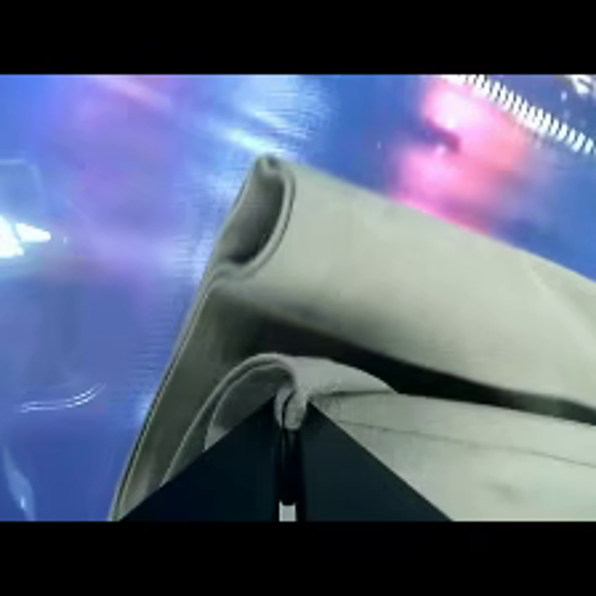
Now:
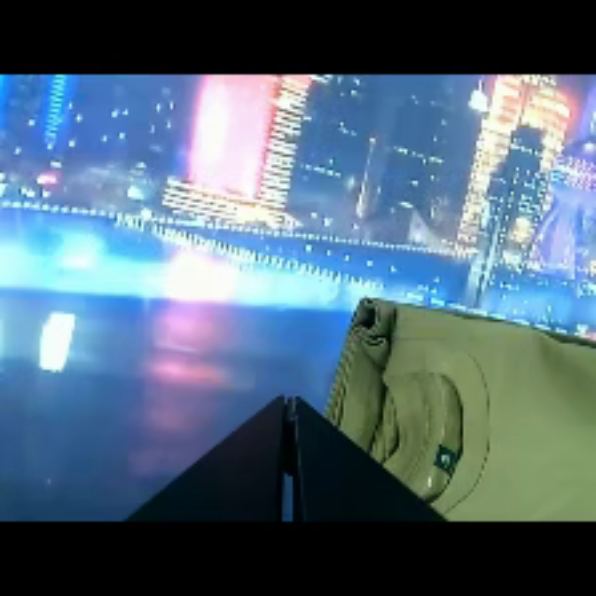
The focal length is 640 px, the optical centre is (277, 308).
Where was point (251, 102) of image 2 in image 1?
out of view
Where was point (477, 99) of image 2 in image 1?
out of view
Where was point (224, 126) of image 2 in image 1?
out of view
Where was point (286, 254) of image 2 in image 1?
out of view
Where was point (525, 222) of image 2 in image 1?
out of view
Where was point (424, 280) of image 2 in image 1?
out of view
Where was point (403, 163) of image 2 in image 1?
out of view
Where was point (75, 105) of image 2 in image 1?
out of view
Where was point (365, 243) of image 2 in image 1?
out of view
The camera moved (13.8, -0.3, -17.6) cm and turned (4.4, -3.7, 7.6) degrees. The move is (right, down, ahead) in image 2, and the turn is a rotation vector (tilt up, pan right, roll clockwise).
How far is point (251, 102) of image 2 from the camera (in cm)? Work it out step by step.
Same point in image 1: out of view, so can't triangulate
Estimated depth ~ 39.8 cm
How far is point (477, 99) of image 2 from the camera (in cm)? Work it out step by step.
Same point in image 1: out of view, so can't triangulate
Estimated depth ~ 45.2 cm
